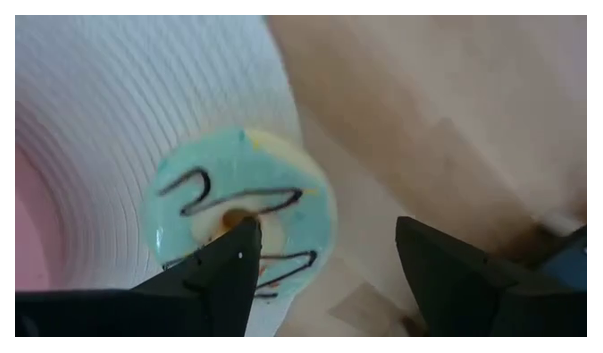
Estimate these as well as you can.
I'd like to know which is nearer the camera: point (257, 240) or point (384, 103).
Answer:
Point (257, 240).
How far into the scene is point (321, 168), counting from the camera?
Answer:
Roughly 0.139 m.
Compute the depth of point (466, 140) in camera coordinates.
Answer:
Roughly 0.134 m.
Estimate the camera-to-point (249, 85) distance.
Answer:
Roughly 0.121 m.
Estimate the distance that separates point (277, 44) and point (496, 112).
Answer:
Roughly 0.101 m.
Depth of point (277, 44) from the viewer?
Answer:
Roughly 0.118 m.
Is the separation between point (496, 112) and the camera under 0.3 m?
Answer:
Yep.
